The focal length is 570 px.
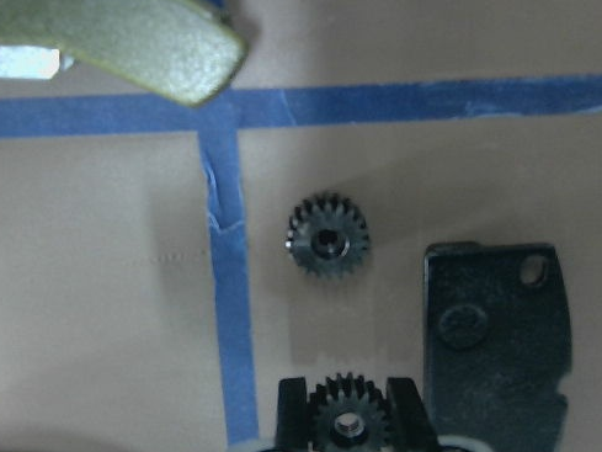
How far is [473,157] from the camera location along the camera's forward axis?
0.152m

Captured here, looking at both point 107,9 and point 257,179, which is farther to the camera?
point 257,179

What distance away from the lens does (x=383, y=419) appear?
0.499 ft

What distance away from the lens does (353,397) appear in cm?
14.9

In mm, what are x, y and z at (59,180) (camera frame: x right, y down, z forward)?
(-64, -12, 152)

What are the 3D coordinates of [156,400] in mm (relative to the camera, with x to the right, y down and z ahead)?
(-44, 53, 176)

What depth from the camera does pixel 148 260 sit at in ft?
0.526

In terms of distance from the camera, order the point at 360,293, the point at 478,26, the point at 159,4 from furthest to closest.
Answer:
the point at 360,293, the point at 478,26, the point at 159,4

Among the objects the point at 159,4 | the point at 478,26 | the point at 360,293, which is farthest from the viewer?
the point at 360,293

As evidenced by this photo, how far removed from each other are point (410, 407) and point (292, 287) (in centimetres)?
4.6

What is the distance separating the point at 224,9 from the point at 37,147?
6.1 cm

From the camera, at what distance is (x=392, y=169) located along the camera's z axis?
0.152 meters

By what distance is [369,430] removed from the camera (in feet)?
0.493

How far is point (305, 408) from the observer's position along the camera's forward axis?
5.67 inches

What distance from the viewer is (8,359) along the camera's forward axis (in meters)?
0.170

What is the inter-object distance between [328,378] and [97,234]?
7.4 centimetres

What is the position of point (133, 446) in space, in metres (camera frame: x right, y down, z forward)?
(-0.053, 0.069, 0.182)

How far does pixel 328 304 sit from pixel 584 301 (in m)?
0.075

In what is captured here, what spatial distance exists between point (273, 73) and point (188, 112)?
0.079 feet

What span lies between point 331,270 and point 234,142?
42 millimetres

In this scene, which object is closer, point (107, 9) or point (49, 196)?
point (107, 9)

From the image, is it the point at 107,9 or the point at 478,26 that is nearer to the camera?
the point at 107,9

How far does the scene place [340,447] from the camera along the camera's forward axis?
0.491 feet
